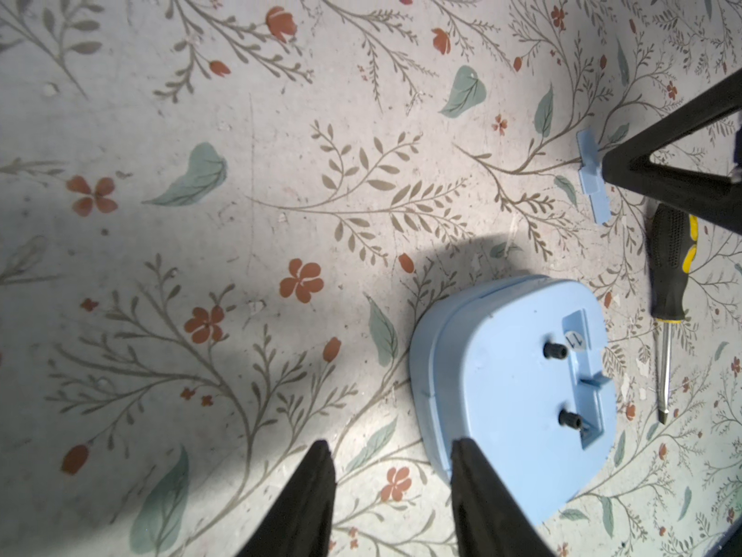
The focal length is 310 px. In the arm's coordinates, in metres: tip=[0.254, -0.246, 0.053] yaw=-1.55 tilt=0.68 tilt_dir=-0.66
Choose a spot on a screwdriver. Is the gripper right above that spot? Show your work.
Screwdriver: at (675, 227)
Going straight down, the gripper lands at: (346, 412)
Error right in the picture ≈ 0.228 m
Error up in the picture ≈ 0.086 m
Picture right, in the arm's axes = (cos(yaw), sin(yaw)) = (cos(-1.55), sin(-1.55)) = (0.021, -1.000)
Picture up, in the arm's axes = (-sin(yaw), cos(yaw)) = (1.000, 0.021)
Move = error right × picture right + error up × picture up = 0.228 × (0.021, -1.000) + 0.086 × (1.000, 0.021) = (0.091, -0.226) m
Target = tip + move = (0.254, -0.246) + (0.091, -0.226) = (0.345, -0.472) m
Length of the move = √(0.091² + (-0.226)²) = 0.244 m
Lined up (within 0.02 m)? 0.244 ≥ 0.02, so no
